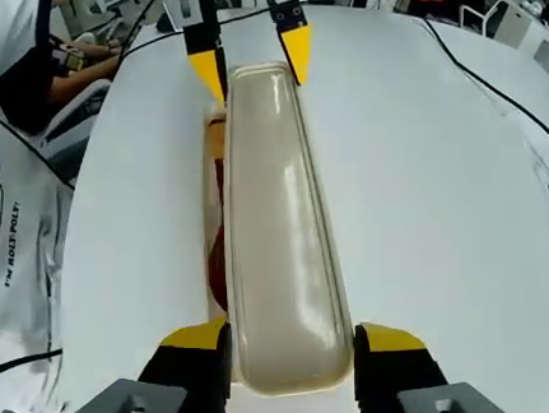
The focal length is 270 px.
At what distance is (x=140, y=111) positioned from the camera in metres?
0.274

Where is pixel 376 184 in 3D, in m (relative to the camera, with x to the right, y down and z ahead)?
(0.090, -0.020, 0.226)

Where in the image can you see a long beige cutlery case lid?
(279, 231)

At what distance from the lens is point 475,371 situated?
142mm

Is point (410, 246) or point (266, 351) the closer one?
point (266, 351)

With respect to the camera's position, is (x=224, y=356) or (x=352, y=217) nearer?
(x=224, y=356)

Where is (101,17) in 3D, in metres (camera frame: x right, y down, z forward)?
(-1.773, -1.856, 1.754)

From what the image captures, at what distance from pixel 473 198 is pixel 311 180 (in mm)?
192

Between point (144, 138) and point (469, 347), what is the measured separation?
361 millimetres

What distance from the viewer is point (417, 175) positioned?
23.1cm

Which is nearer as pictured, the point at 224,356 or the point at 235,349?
the point at 224,356

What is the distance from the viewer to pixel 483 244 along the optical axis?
196 mm

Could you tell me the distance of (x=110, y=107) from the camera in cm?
28.3

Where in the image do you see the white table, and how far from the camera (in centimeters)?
(438,231), 20.3 centimeters

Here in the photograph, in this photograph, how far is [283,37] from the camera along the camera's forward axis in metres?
0.162

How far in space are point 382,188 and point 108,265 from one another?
0.245m

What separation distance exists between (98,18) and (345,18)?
2783 mm

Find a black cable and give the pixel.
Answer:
[527, 116]

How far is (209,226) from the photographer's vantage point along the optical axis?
206 millimetres

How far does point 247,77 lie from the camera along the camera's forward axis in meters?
0.211
